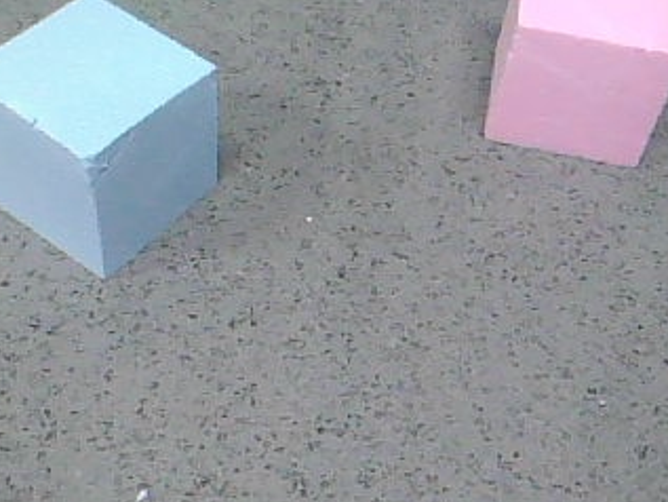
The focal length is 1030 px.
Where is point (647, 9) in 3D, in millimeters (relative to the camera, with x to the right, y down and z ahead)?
(118, -91, 386)

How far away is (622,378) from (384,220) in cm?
10.2

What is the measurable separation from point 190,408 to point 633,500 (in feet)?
0.462

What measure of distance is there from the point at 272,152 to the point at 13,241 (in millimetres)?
103

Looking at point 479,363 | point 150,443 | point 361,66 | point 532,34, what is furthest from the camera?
point 361,66

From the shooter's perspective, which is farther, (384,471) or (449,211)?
(449,211)

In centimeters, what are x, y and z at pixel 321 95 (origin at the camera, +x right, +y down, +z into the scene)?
(-0.5, -6.5, 42.8)

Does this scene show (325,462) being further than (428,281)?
No

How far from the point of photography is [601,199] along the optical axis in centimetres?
40.4

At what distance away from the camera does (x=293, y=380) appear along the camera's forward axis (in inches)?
13.39

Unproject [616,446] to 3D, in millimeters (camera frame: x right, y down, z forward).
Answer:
(91, 63, 335)

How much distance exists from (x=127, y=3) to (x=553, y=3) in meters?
0.188

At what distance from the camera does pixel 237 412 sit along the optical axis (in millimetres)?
331

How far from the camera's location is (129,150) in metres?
0.329

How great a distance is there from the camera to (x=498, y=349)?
355 millimetres

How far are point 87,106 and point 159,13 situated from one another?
0.139 meters

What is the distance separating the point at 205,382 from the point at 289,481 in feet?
0.144

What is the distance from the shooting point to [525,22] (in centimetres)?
37.6

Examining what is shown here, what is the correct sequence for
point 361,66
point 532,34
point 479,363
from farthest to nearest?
point 361,66 → point 532,34 → point 479,363

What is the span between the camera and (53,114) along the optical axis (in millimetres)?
323

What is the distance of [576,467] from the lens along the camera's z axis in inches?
12.95

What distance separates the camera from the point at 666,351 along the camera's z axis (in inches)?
14.18

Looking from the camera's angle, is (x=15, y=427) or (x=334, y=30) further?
(x=334, y=30)
